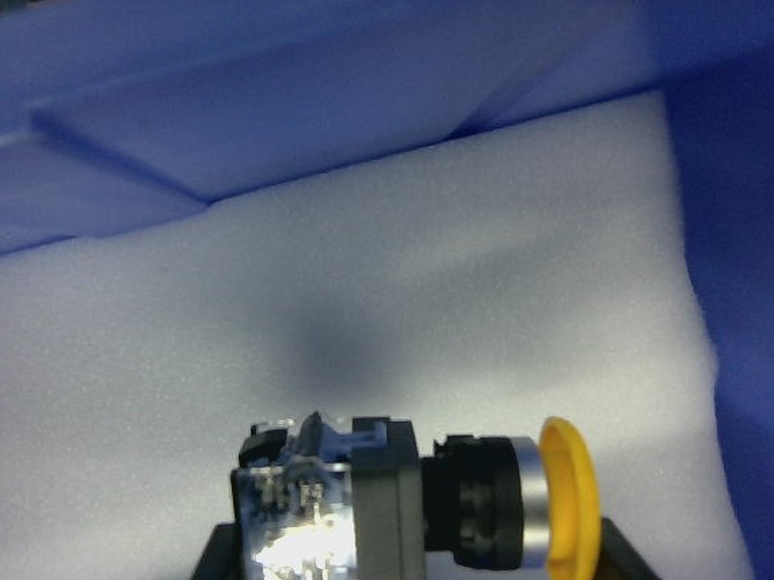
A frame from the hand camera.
Q1. whats the distance to the blue bin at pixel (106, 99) from the gripper fingers
Report lengths in inches. Digits only.
A1. 5.0

Q2. From the tips of the fingers, how far is it to the yellow cap, in inches? Digits only.
A2. 2.2

